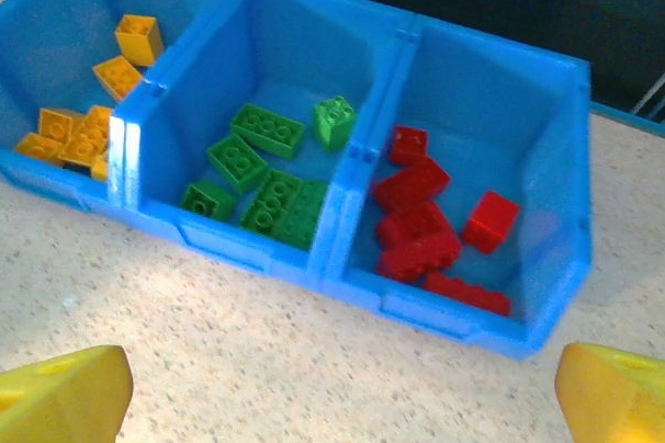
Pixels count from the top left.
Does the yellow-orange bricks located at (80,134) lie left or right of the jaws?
Left

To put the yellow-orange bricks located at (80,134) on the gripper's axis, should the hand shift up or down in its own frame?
Down

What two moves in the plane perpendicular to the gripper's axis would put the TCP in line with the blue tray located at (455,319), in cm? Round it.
8 cm to the right / 12 cm down

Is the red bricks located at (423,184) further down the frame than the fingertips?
No

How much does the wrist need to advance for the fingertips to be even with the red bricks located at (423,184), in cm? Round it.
About 28 cm

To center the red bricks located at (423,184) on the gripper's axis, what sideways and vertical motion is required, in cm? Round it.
7 cm to the right / 8 cm down

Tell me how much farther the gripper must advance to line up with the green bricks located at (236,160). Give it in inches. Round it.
About 11 in

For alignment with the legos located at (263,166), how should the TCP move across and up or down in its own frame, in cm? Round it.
7 cm to the left / 6 cm down

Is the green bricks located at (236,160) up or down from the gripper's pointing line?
Down

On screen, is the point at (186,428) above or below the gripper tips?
Below

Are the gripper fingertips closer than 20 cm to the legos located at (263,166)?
No

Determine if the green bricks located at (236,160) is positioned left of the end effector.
Yes

